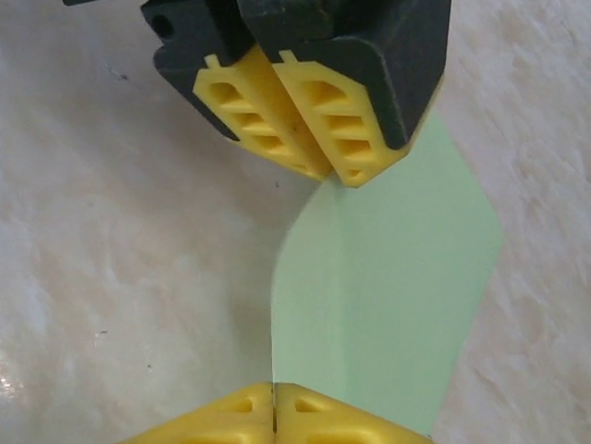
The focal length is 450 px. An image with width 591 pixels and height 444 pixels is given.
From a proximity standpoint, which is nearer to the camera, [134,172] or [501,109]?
[134,172]

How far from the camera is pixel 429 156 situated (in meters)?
0.228

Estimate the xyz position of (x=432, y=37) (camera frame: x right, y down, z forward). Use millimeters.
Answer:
(32, -43, 107)

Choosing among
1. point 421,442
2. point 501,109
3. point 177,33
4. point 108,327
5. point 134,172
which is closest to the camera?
point 421,442

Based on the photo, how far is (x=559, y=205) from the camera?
287mm

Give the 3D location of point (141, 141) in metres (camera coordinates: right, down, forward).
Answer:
(-0.054, -0.028, 0.156)

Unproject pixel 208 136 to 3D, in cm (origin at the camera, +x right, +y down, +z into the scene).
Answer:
(-3.3, -3.3, 17.2)

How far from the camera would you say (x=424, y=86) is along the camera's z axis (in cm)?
11.1

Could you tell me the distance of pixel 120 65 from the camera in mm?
164

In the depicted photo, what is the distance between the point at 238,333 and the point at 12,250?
7.2 cm

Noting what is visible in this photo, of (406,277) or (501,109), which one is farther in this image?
(501,109)

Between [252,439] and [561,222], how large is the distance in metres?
0.274

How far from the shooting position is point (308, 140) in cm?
13.7

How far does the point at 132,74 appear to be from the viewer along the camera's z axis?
16.5 cm

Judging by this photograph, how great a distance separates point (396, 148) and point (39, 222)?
103mm

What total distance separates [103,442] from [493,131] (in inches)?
10.44

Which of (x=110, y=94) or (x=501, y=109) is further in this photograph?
(x=501, y=109)

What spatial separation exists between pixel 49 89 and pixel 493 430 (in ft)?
0.699

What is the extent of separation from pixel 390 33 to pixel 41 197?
0.354 feet

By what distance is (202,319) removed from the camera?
142 millimetres

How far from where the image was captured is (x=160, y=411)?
0.124 metres

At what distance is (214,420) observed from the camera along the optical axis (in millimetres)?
72

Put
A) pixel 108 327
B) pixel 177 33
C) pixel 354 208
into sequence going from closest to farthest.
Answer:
1. pixel 177 33
2. pixel 108 327
3. pixel 354 208
